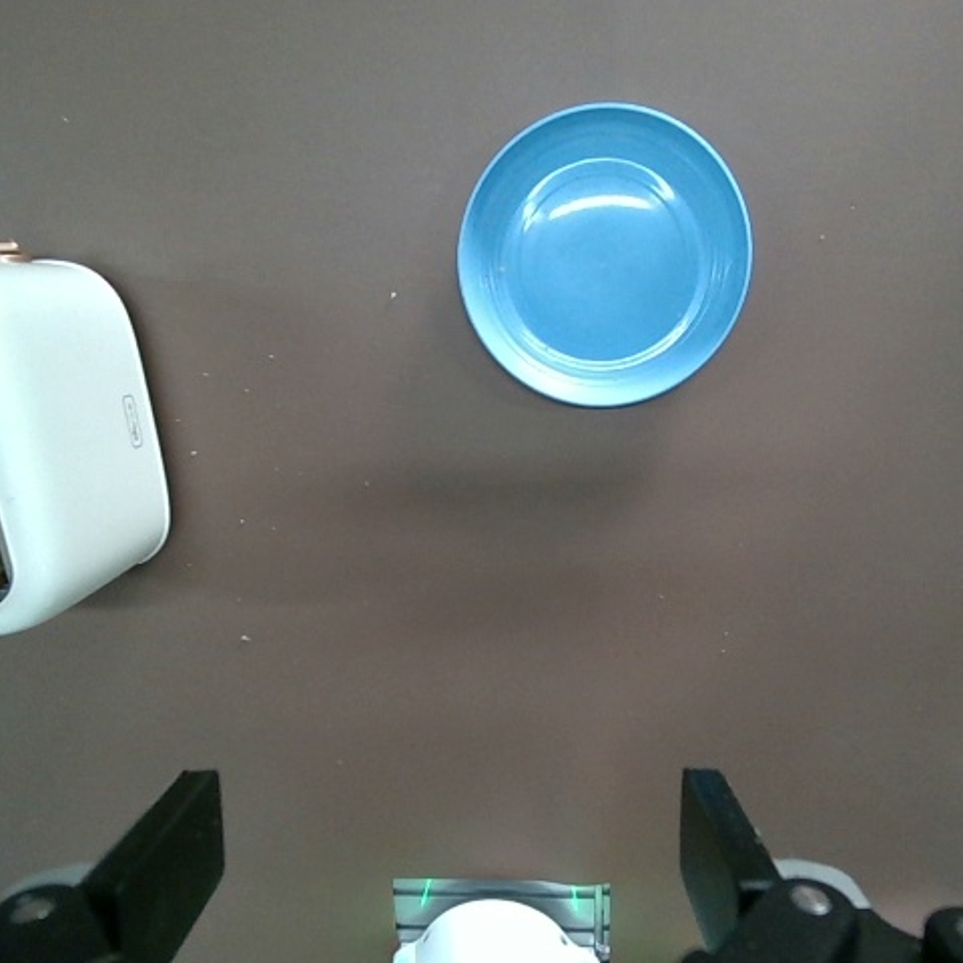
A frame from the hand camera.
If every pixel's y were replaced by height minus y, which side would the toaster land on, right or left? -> Left
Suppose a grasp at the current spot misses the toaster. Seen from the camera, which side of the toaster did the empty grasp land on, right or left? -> Right
